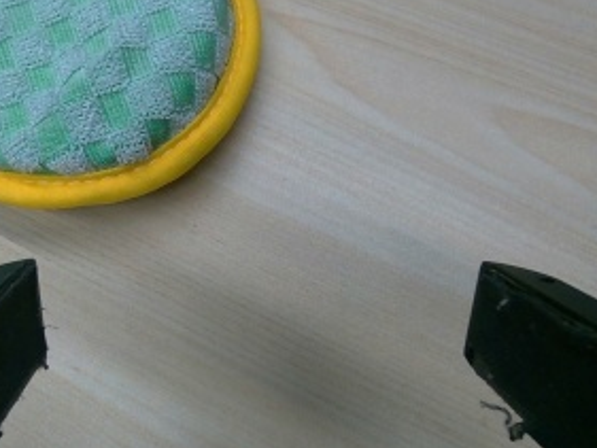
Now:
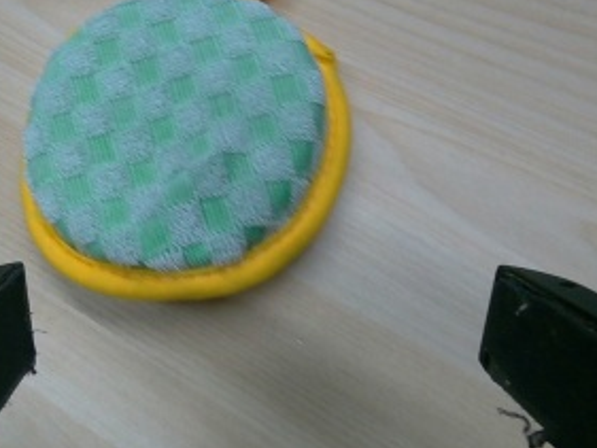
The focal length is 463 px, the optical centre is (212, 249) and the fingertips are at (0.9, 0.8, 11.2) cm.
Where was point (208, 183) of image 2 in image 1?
[105, 78]
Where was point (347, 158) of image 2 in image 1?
[258, 57]
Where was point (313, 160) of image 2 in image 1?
[217, 53]
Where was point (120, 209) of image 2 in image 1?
[19, 113]
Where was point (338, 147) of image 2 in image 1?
[247, 45]
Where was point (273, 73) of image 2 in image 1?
out of view
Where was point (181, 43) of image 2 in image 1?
out of view
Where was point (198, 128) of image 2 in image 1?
[96, 27]
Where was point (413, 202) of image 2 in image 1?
[328, 100]
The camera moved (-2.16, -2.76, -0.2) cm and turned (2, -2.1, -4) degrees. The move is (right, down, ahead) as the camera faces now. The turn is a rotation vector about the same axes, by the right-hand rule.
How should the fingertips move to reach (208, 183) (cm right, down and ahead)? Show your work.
Same point in image 1: (105, 78)
Lens distortion: small
Corrected for the turn = (105, 78) rotated by (-2, 2.1, 4) degrees = (135, 91)
Shift in y = 91 - 183 = -92 px
Pixels from centre = 91 - 249 = -158 px
Depth = (focal length * move down - pixels from centre * move ahead) / shift = (463 * (-2.76) - (-158) * (-0.2)) / (-92) = (-1277.88 - 31.6) / (-92) = -1309.48 / (-92) = 14.2 cm
Right of the camera = (x - centre x) * depth / focal length = (208 - 212) * 14.2 / 463 = -0.1 cm
Down from the camera = (y - centre y) * depth / focal length = (183 - 249) * 14.2 / 463 = -2.0 cm
Offset = (right, down, depth) - fingertips = (-0.1, -2.0, 14.2) - (0.9, 0.8, 11.2) = (-1.0, -2.8, 3.0) cm
Between the fingers? no
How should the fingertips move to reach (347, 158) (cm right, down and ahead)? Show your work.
Same point in image 1: (258, 57)
Lens distortion: small
Corrected for the turn = (258, 57) rotated by (-2, 2.1, 4) degrees = (287, 79)
Shift in y = 79 - 158 = -79 px
Pixels from centre = 79 - 249 = -170 px
Depth = (focal length * move down - pixels from centre * move ahead) / shift = (463 * (-2.76) - (-170) * (-0.2)) / (-79) = (-1277.88 - 34) / (-79) = -1311.88 / (-79) = 16.6 cm
Right of the camera = (x - centre x) * depth / focal length = (347 - 212) * 16.6 / 463 = 4.8 cm
Down from the camera = (y - centre y) * depth / focal length = (158 - 249) * 16.6 / 463 = -3.3 cm
Offset = (right, down, depth) - fingertips = (4.8, -3.3, 16.6) - (0.9, 0.8, 11.2) = (3.9, -4.1, 5.4) cm
Between the fingers? no
